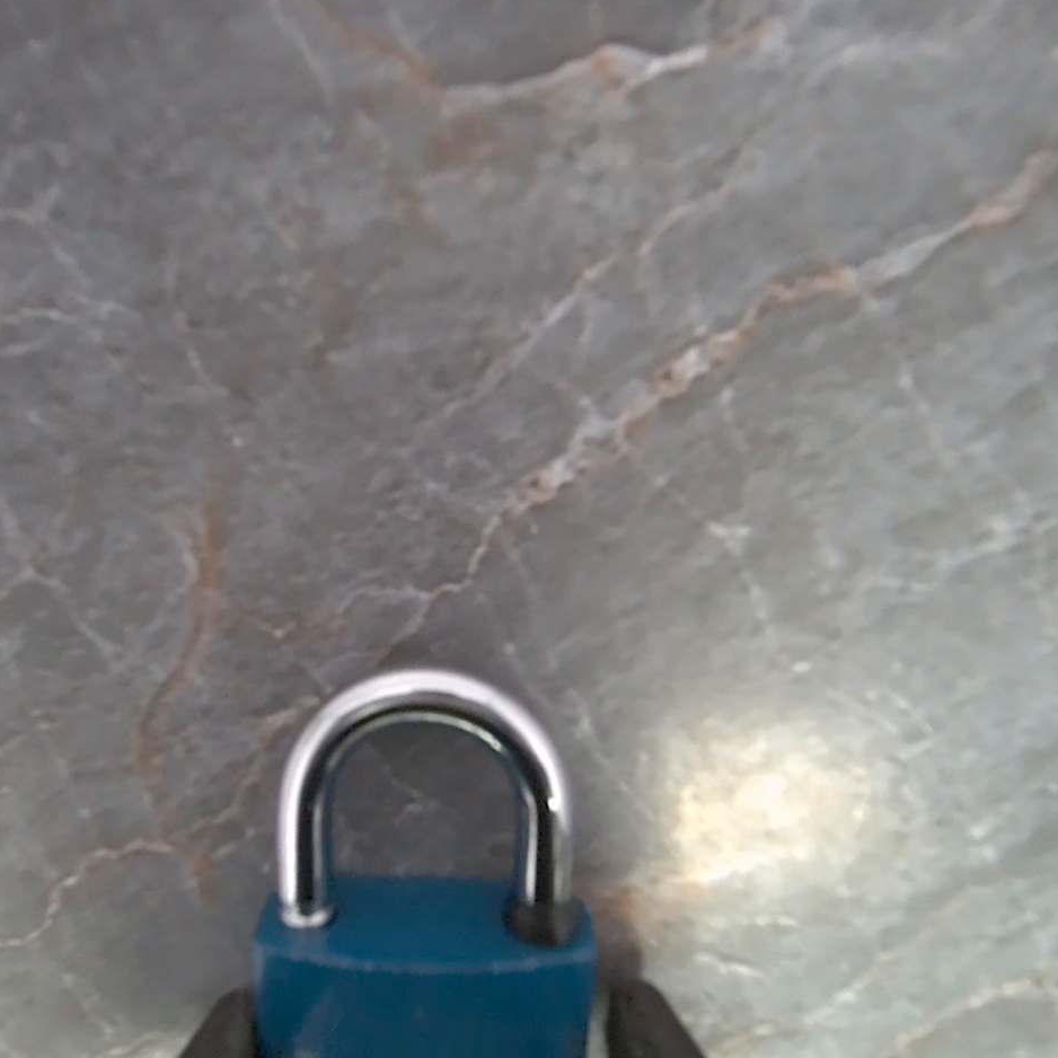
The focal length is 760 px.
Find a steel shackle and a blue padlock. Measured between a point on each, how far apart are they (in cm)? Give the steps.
Steel shackle: pixel (414, 693), depth ≈ 8.2 cm
Blue padlock: pixel (422, 985), depth ≈ 8.0 cm
Offset in the image plane ≈ 2.9 cm
Depth offset = 8.2 − 8.0 = 0.2 cm
Distance = √(offset in the image plane² + depth offset²) = √(2.9² + 0.2²) = 2.9 cm
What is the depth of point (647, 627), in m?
0.083
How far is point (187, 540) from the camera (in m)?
0.083
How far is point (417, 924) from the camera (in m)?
0.085
